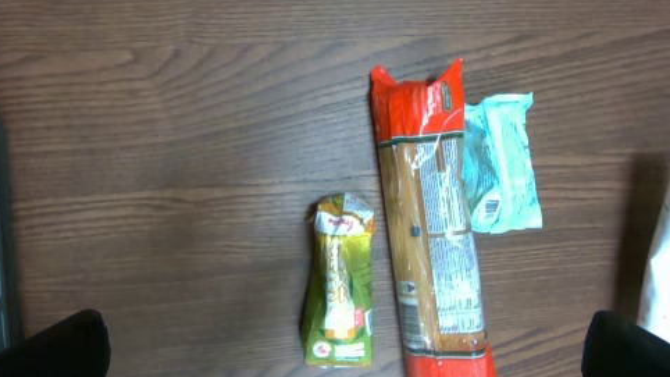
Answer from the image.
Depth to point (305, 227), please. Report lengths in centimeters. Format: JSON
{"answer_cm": 40.4}

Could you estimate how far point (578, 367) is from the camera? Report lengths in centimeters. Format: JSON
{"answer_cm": 8.8}

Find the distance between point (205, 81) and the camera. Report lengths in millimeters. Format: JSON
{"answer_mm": 394}

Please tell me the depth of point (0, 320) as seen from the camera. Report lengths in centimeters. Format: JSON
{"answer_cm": 33.4}

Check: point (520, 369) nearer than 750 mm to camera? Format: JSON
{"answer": true}

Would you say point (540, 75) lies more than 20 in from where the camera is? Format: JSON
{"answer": false}

